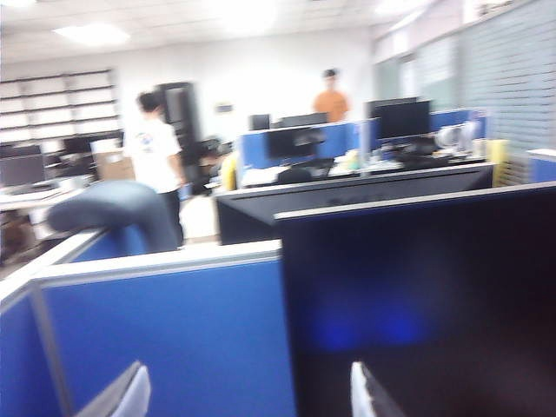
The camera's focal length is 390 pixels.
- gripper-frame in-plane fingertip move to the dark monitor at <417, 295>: 16.6 cm right; 24.4 cm down
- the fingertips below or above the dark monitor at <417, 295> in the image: below
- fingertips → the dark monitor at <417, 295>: 42.4 cm
